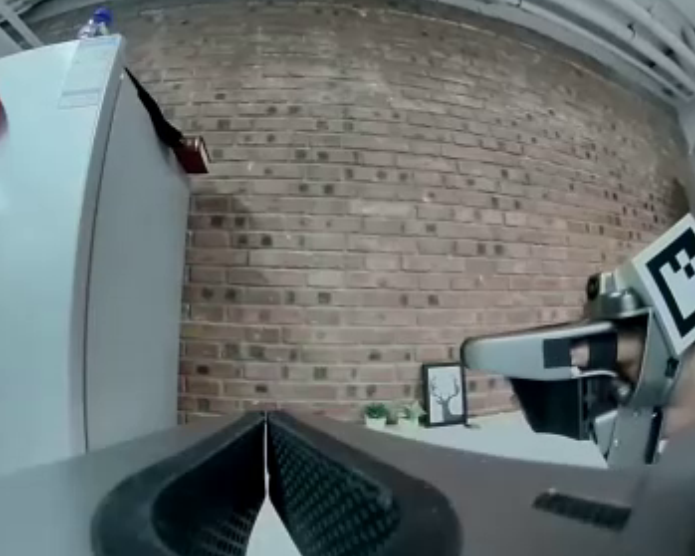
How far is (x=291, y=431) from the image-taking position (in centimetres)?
9.1

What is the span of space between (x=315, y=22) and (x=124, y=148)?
1.087 metres

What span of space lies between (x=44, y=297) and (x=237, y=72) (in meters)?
1.044

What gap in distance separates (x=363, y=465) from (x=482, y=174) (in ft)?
4.065

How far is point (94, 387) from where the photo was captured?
30.5 cm

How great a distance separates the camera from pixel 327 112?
0.986 metres

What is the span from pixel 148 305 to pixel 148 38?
3.816 feet

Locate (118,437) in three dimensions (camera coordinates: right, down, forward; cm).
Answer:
(-35.9, 27.4, 36.7)

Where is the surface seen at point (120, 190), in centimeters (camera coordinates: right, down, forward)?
(-34.6, -14.0, 36.9)

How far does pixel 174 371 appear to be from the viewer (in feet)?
2.331

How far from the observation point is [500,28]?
1261mm

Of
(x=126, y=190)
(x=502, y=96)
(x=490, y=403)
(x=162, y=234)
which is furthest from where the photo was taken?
(x=502, y=96)

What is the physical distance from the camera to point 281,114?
3.102ft

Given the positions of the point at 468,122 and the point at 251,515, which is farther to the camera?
the point at 468,122

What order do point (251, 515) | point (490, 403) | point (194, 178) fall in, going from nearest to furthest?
point (251, 515) < point (194, 178) < point (490, 403)

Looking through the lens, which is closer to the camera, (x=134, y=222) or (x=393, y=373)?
(x=134, y=222)

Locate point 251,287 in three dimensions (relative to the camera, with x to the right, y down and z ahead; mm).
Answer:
(-288, 32, 883)

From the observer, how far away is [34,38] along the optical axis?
0.437 metres

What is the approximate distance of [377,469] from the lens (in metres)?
0.072

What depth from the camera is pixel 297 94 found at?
3.169 feet

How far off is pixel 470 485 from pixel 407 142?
3.709 feet

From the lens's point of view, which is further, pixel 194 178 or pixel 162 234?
pixel 194 178

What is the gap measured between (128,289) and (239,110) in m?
0.784
